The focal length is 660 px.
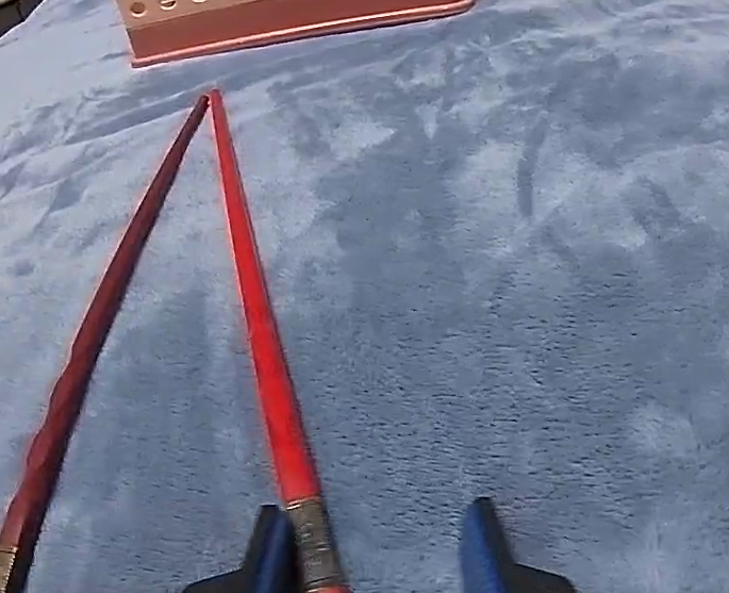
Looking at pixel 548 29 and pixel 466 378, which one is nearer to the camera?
pixel 466 378

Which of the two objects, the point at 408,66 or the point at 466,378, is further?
the point at 408,66

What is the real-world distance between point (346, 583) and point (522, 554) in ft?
0.107

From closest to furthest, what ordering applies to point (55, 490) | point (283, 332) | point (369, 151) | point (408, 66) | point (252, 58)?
point (55, 490) → point (283, 332) → point (369, 151) → point (408, 66) → point (252, 58)

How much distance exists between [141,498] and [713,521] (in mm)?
118

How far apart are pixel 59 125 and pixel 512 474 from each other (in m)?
0.273

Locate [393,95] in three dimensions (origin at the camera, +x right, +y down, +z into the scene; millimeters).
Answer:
(10, -75, 237)

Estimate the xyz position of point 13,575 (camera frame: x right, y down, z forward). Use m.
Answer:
(-0.077, 0.059, 0.120)

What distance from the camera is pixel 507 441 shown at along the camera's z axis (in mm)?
128

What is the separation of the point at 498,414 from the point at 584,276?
0.047m

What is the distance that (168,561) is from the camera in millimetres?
121

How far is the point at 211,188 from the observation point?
0.216m

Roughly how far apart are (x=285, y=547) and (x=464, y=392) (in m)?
0.052

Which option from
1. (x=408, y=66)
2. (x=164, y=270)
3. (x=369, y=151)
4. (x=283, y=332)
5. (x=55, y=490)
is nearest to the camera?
(x=55, y=490)

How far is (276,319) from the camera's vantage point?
16.5 centimetres

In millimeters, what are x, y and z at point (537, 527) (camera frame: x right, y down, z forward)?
(32, 42, 114)

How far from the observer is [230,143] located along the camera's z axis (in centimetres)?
23.3

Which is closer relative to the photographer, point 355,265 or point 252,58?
point 355,265

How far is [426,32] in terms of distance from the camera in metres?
0.270

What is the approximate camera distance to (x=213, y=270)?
18.4cm

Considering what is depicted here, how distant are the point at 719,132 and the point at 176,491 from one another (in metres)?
0.194

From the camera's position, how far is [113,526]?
129mm

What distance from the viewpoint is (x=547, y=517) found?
0.115 metres
